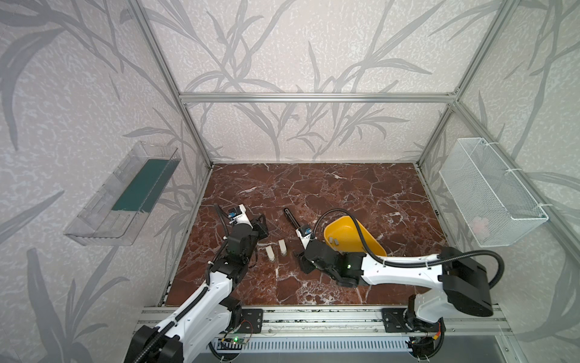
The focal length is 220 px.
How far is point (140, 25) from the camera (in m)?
0.736
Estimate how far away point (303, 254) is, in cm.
71.3
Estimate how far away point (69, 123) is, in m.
0.534
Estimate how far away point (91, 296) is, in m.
0.599
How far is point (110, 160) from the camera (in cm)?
65.3
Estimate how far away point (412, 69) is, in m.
0.898
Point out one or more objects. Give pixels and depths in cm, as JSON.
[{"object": "white wire basket", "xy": [492, 214], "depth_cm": 78.2}, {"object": "green circuit board", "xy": [242, 341], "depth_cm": 71.4}]
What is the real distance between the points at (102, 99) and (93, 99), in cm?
3.0
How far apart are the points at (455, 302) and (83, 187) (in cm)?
91.2
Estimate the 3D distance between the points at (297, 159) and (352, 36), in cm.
64.8
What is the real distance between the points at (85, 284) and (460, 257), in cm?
90.1
